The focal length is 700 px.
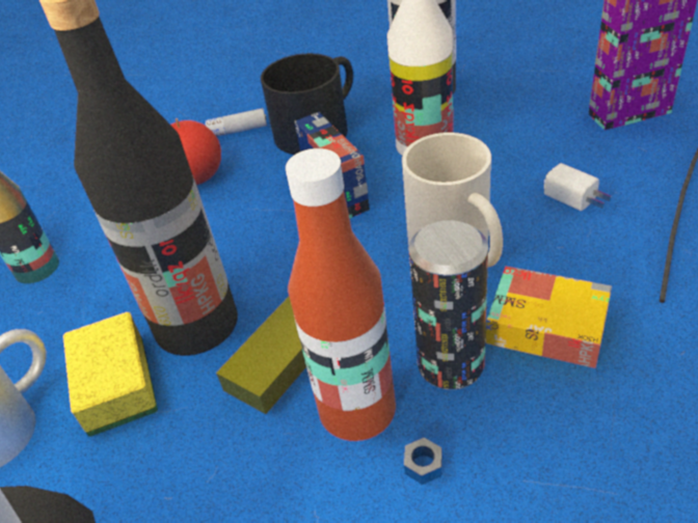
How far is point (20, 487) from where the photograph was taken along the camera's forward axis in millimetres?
350

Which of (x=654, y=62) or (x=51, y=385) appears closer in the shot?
(x=51, y=385)

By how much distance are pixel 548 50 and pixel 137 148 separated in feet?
2.047

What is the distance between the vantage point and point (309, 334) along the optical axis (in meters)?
0.449

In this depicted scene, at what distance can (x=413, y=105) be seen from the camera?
0.720 metres

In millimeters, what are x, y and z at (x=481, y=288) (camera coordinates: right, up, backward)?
(90, -19, -478)

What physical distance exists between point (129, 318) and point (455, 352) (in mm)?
275

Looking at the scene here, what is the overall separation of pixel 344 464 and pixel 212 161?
1.239ft

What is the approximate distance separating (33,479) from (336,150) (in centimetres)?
38.1

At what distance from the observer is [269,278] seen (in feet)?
2.163

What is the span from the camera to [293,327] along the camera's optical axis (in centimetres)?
57.9

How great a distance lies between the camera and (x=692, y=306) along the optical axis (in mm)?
578

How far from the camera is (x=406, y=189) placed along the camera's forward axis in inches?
23.52

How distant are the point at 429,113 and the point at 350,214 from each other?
13.5 cm

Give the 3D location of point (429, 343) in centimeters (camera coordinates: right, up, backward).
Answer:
(5.9, -6.0, -51.3)

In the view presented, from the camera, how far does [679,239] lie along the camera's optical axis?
25.03 inches

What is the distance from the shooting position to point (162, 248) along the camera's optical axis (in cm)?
51.9

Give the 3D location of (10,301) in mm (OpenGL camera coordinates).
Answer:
(-324, -38, -677)

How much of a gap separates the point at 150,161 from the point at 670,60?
0.550 metres
